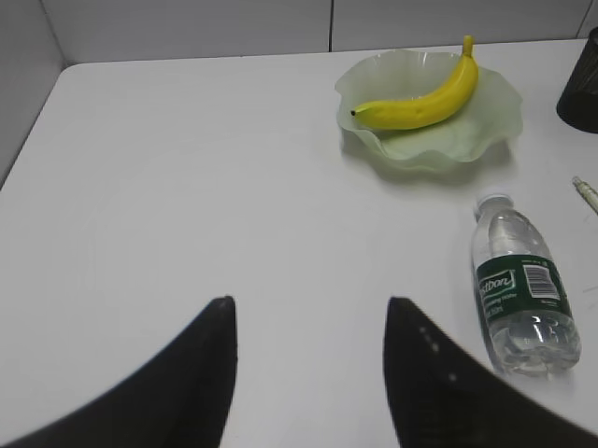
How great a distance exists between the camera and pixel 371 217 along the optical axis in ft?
1.537

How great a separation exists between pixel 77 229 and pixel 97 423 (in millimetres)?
437

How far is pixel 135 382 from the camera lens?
3.11 inches

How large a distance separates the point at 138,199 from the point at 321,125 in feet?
0.778

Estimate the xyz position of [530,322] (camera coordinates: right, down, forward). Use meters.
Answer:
(0.165, 0.083, 0.332)

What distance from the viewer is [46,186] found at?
19.76 inches

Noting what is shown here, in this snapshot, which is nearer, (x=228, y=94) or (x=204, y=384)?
(x=204, y=384)

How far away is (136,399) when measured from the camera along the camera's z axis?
0.073 meters

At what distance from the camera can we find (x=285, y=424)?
33.1 cm

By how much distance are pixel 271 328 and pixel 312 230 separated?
114mm

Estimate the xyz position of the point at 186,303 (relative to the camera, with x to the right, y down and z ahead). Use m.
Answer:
(-0.098, 0.084, 0.399)

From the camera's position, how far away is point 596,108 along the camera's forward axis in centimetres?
54.5

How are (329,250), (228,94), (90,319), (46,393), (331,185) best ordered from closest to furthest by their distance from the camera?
(46,393) → (90,319) → (329,250) → (331,185) → (228,94)

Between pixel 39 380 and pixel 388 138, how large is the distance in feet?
1.401

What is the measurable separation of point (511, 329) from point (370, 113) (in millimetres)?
280

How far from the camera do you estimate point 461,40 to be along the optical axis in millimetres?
726

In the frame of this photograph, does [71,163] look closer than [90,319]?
No

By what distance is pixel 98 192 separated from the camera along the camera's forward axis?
49.4cm

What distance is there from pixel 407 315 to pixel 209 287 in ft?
1.074

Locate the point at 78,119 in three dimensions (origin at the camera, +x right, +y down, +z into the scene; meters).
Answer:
(-0.279, -0.111, 0.587)

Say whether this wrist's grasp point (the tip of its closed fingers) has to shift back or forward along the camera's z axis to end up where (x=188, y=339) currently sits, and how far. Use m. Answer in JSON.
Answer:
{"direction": "back", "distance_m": 0.027}

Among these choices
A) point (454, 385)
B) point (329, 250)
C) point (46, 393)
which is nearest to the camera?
point (454, 385)

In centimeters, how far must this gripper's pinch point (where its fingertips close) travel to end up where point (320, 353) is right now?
26.2

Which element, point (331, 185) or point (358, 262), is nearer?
point (358, 262)

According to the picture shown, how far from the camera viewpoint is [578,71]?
21.63 inches

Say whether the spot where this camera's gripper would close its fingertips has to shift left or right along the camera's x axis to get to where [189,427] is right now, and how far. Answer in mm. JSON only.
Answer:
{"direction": "left", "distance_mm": 21}

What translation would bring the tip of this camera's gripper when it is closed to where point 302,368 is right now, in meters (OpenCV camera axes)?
(0.000, 0.094, 0.239)
